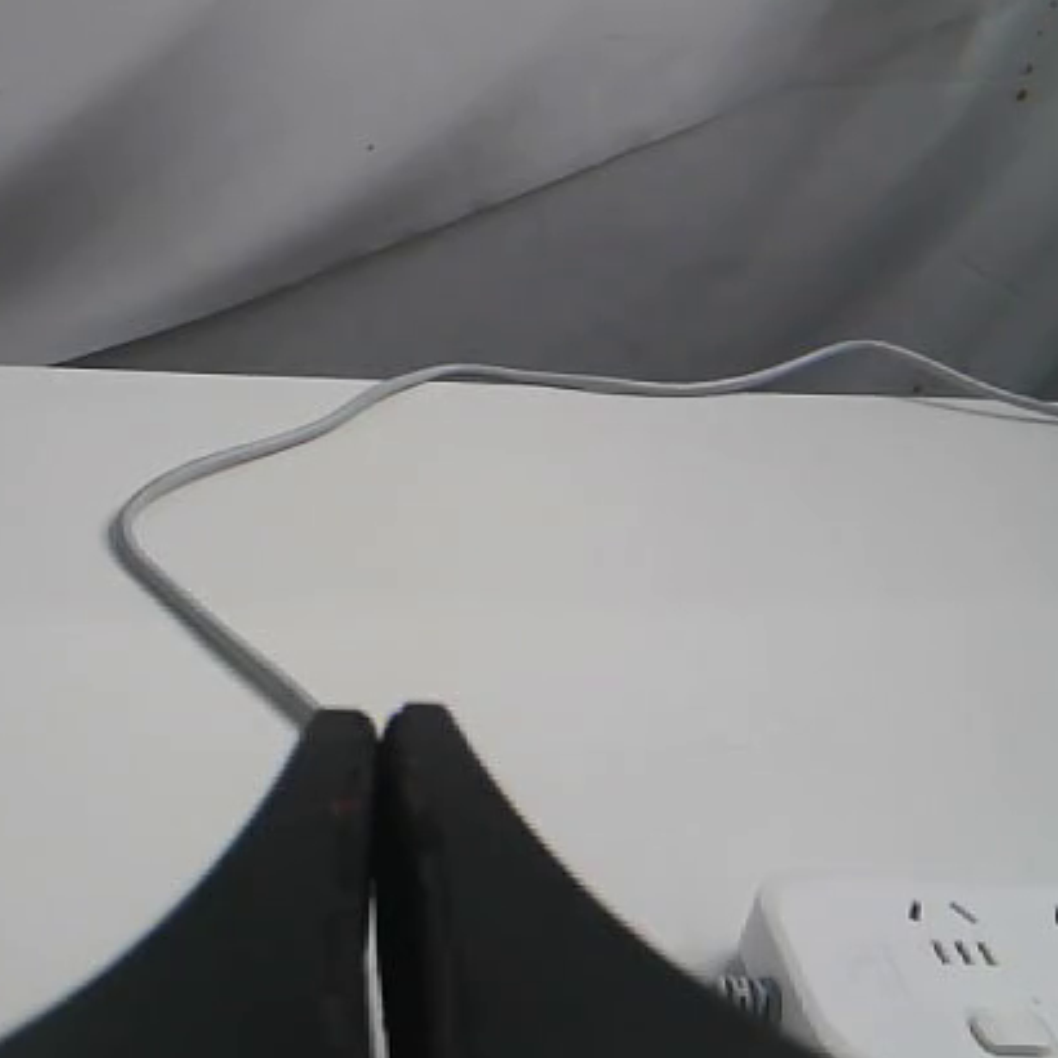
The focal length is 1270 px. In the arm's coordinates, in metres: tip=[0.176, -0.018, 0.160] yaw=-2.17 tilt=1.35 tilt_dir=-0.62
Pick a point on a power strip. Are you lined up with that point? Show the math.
Power strip: at (1033, 1007)
Where the gripper would land if lowered straight down: below the picture
Gap right in the picture ≈ 0.173 m
Gap up in the picture ≈ 0.110 m
Picture right, in the arm's axes = (cos(yaw), sin(yaw)) = (cos(-2.17), sin(-2.17)) = (-0.564, -0.826)
Picture up, in the arm's axes = (-sin(yaw), cos(yaw)) = (0.826, -0.564)
Move = gap right × picture right + gap up × picture up = 0.173 × (-0.564, -0.826) + 0.110 × (0.826, -0.564) = (-0.007, -0.205) m
Goal = tip + move = (0.176, -0.018) + (-0.007, -0.205) = (0.169, -0.223) m
Length of the move = √((-0.007)² + (-0.205)²) = 0.205 m
Lined up (within 0.02 m)? 0.205 ≥ 0.02, so no
